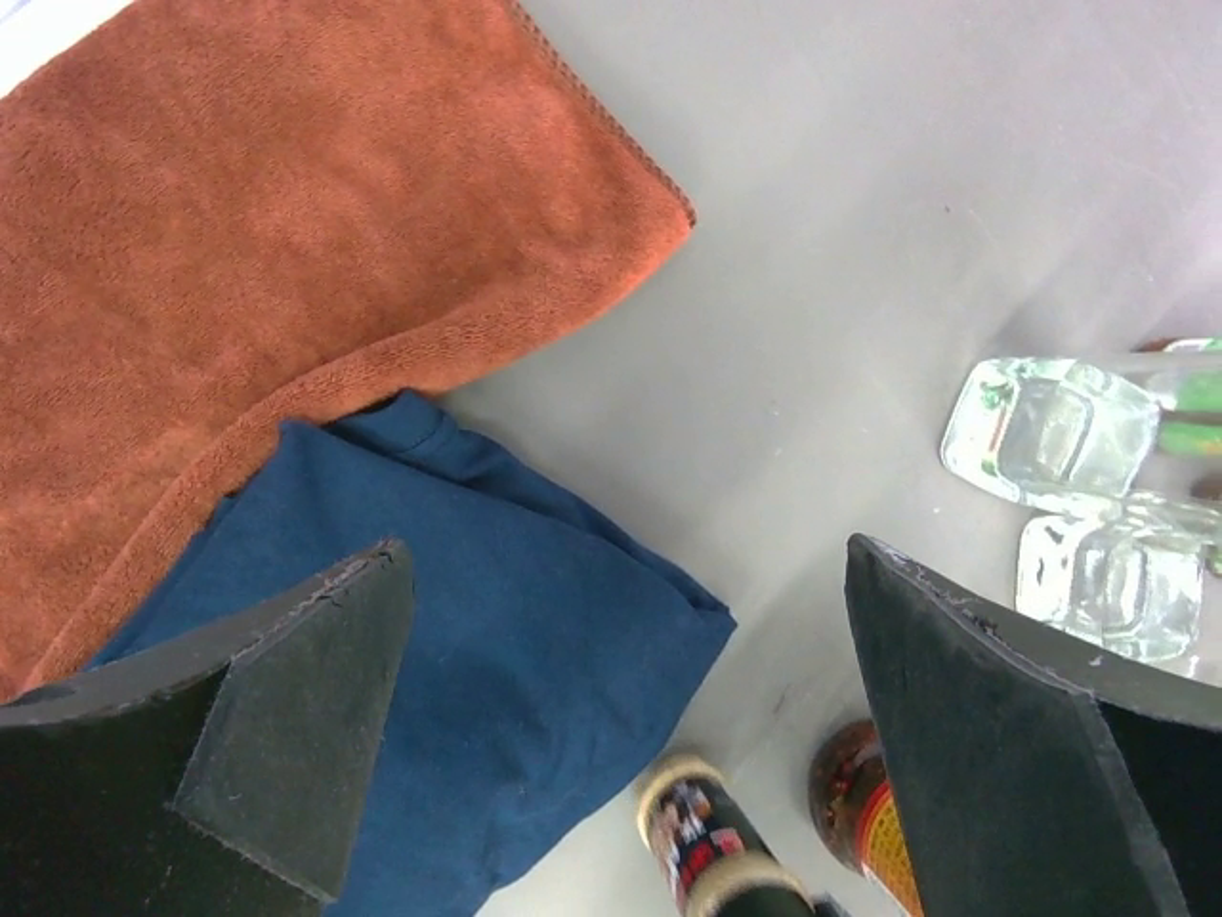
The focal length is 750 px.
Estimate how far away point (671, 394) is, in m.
0.30
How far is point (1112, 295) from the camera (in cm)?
34.1
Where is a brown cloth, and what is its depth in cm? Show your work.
Pixel: (281, 209)
Endpoints: (73, 48), (326, 421)
Apparent span = √((326 − 73)² + (421 − 48)²) = 451 px
True span ≈ 13.8 cm
Depth = focal length × true span / apparent span = 750 × 13.8 / 451 = 22.9 cm
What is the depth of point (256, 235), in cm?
24.7
